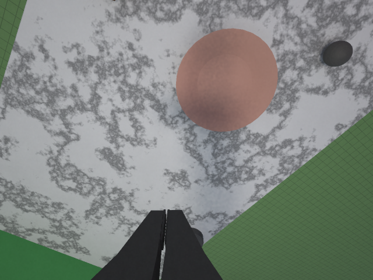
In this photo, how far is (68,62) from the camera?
35.2 centimetres

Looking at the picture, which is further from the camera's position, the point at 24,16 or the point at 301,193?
the point at 301,193

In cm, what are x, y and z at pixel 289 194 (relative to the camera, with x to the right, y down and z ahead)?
(69.0, 36.8, 131.9)

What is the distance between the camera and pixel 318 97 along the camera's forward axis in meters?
0.38

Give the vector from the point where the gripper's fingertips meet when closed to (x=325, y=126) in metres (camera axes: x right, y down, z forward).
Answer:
(0.300, -0.067, 0.304)

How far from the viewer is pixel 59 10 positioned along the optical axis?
12.41 inches

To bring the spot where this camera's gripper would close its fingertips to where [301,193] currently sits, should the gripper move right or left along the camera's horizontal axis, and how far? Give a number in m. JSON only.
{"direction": "right", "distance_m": 0.774}

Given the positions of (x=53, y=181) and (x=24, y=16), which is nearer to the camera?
(x=24, y=16)

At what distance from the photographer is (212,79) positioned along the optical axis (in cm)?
36.2

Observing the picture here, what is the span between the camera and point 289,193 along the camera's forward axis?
4.295 feet

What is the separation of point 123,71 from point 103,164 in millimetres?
217

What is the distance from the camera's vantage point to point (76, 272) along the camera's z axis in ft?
1.97

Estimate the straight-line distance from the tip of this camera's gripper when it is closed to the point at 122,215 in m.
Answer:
0.49

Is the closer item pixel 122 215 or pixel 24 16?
pixel 24 16

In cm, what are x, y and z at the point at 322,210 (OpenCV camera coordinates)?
(95.2, 49.7, 138.8)

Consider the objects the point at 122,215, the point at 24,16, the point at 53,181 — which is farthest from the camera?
the point at 122,215

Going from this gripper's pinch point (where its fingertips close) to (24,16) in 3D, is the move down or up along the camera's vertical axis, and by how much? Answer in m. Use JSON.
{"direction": "up", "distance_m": 0.239}

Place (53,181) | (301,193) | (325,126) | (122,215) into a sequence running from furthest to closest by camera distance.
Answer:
1. (301,193)
2. (122,215)
3. (53,181)
4. (325,126)

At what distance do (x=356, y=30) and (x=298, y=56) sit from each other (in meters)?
0.10

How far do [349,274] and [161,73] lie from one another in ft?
8.02

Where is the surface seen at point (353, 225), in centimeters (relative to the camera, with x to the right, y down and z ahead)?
(123.6, 63.6, 146.2)

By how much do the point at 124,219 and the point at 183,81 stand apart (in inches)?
16.13

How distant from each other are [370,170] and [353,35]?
129.3 cm

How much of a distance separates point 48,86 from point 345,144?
4.606 feet

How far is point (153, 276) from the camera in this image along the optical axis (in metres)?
0.07

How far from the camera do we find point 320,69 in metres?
0.36

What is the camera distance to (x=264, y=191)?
19.45 inches
